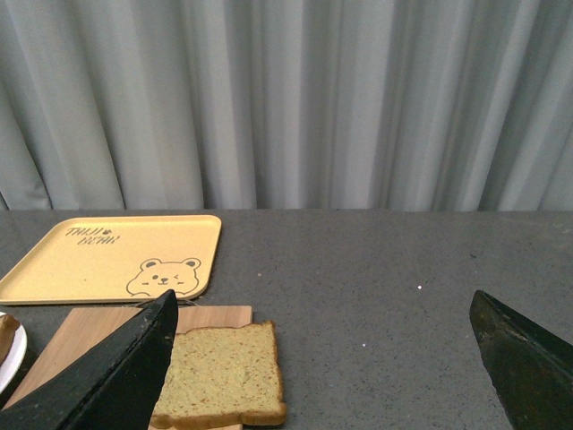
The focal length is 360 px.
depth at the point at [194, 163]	0.70 m
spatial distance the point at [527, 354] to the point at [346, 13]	0.63 m
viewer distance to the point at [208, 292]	0.52 m
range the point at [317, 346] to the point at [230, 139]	0.41 m
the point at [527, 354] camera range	0.08 m
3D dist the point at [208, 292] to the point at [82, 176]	0.38 m
